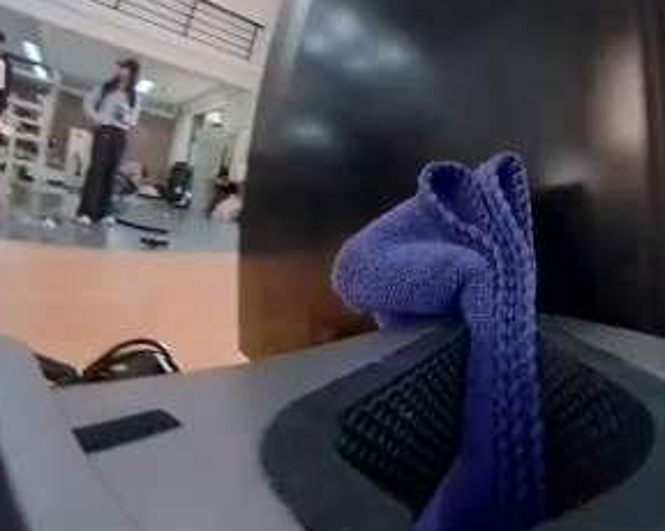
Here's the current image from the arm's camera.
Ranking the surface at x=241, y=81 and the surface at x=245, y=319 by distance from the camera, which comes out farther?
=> surface at x=241, y=81
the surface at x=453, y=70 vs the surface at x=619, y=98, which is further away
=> surface at x=453, y=70
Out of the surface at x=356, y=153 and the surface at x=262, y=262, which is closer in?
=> surface at x=356, y=153
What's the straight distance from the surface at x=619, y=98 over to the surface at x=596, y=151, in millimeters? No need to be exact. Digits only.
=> 24
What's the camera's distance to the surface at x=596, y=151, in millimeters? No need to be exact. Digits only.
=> 100
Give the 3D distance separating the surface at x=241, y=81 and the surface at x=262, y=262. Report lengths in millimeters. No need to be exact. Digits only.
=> 7266
